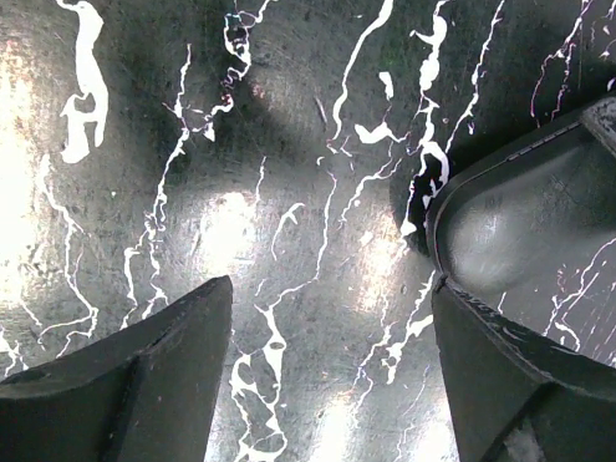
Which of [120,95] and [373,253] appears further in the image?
[373,253]

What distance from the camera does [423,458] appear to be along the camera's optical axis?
0.979 feet

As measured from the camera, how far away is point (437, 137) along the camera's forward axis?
0.694ft

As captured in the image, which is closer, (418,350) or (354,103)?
(354,103)

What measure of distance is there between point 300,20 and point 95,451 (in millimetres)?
153

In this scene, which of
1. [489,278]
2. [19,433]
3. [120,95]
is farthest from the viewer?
[489,278]

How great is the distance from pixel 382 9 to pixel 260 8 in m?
0.047

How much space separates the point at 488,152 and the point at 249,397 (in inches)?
6.45

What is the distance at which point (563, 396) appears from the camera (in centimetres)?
6.5

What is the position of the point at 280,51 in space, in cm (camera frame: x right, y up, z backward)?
(-1.0, 6.6, -17.8)

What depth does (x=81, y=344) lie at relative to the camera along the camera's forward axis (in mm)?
200

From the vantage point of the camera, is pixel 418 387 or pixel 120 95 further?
pixel 418 387

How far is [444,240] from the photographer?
8.00 inches

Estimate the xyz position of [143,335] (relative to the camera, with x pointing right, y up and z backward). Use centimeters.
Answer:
(-3.3, -2.1, -10.0)

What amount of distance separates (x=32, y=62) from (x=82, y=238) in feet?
0.203

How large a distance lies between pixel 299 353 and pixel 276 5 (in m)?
0.153

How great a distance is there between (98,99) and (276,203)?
7.5 centimetres

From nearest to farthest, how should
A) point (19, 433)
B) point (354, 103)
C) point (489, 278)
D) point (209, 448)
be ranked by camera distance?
point (19, 433) < point (354, 103) < point (489, 278) < point (209, 448)

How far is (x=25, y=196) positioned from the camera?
17.2cm

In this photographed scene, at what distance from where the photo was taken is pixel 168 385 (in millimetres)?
98

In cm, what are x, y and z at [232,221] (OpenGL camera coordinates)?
(-3.0, 0.4, -19.8)

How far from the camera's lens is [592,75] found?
22.4 cm

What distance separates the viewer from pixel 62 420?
0.204ft
